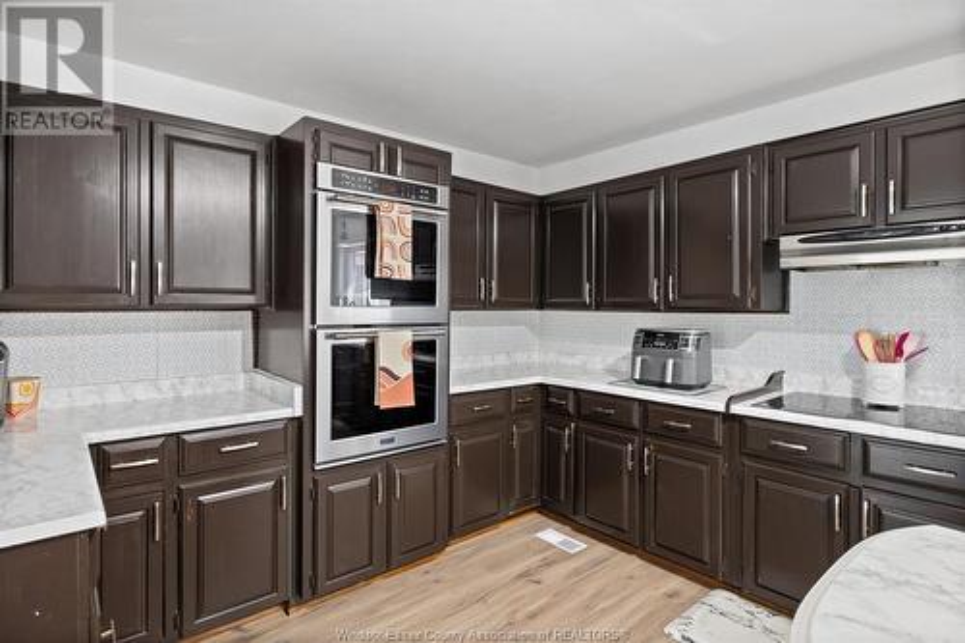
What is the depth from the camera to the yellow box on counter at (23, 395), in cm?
218.0
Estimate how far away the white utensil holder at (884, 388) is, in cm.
244.3
